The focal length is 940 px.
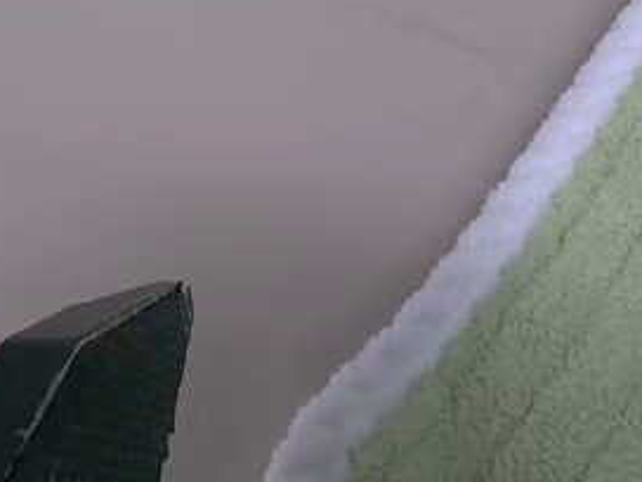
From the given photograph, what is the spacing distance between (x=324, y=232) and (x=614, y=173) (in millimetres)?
52

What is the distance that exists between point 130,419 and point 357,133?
10.6 cm

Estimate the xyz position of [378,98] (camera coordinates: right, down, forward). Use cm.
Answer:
(1.2, -2.8, 18.6)

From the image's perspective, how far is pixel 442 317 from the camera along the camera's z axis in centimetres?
14.1

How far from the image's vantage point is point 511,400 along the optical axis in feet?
0.44

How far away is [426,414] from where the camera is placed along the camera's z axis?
0.436 feet

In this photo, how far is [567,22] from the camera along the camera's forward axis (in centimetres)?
19.2

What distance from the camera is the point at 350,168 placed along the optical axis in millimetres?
176

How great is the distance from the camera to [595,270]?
0.15 metres

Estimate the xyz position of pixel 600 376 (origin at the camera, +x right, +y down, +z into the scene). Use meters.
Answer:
(0.042, 0.020, 0.137)

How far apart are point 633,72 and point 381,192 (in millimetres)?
54

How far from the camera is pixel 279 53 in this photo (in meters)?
0.19

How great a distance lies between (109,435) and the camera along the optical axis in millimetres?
80

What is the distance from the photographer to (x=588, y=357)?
0.454ft

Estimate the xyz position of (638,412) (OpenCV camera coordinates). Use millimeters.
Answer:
(47, 25, 133)
